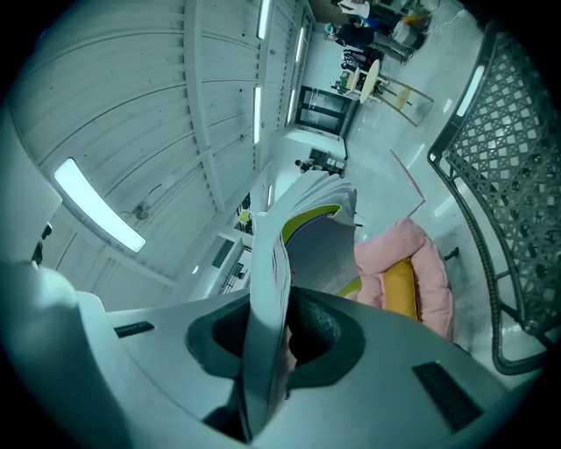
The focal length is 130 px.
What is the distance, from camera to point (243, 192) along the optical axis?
3832 mm

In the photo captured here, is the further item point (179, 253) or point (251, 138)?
point (251, 138)

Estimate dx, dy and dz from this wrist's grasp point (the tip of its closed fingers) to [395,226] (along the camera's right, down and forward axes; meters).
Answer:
(0.537, -0.036, 0.381)

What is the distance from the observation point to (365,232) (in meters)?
1.78

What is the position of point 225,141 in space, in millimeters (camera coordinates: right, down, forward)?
(-1151, -1761, 2499)

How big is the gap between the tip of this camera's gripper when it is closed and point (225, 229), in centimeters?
322.7

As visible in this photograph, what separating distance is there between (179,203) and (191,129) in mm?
1258

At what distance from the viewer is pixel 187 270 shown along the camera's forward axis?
2395 mm

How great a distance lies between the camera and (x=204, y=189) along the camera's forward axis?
2.56m

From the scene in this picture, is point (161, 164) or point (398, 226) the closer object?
point (398, 226)

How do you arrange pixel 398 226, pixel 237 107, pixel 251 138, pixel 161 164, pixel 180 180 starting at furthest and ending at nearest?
pixel 251 138 → pixel 237 107 → pixel 180 180 → pixel 161 164 → pixel 398 226

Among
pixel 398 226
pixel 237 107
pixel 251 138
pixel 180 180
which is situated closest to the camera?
pixel 398 226

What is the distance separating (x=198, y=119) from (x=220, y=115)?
0.70 metres

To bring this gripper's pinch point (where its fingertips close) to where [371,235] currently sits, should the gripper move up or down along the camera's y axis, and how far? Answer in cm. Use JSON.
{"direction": "down", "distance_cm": 12.1}

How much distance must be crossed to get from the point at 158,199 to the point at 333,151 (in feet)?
16.88

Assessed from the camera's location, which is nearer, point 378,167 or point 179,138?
point 179,138

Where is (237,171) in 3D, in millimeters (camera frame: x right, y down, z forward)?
(-1162, -1464, 3543)

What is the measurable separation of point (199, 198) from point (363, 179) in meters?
3.47

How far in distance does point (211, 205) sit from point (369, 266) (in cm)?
326.9

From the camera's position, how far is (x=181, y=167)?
178.9cm

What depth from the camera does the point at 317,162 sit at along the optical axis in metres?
4.62

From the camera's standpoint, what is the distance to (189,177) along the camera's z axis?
6.709 feet

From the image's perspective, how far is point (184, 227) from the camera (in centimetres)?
235.1

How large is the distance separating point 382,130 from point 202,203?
4.09 meters

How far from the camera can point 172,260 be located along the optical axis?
7.325ft

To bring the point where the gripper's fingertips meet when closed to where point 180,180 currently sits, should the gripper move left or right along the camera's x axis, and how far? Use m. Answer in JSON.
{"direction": "left", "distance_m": 1.636}

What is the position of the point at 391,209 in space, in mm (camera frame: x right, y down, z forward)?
(1396, -171, 1355)
